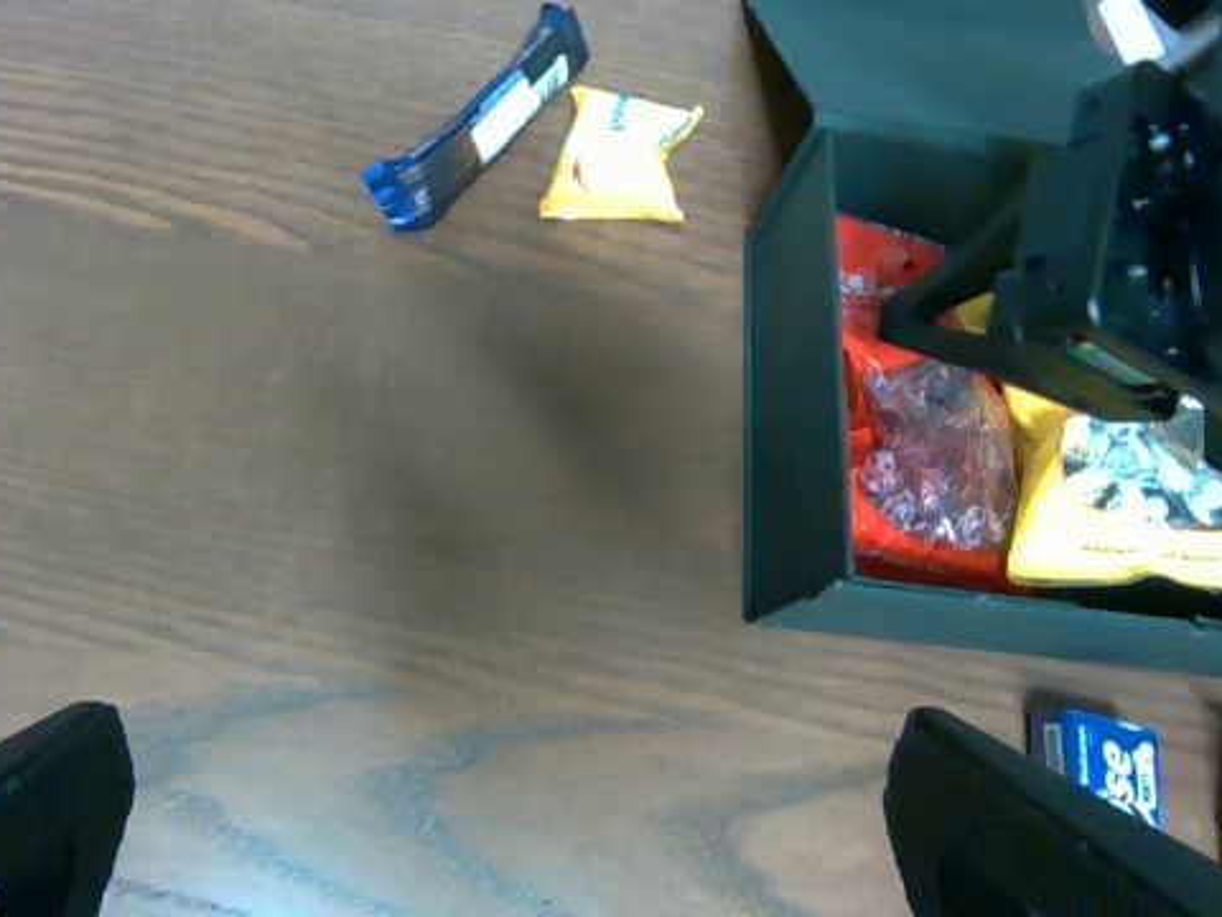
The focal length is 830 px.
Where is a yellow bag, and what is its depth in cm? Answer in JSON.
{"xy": [612, 182], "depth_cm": 36.4}
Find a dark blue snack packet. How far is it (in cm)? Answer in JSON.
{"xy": [413, 182], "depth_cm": 35.3}
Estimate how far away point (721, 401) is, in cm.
35.8
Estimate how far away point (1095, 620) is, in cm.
25.8
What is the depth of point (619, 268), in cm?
37.7
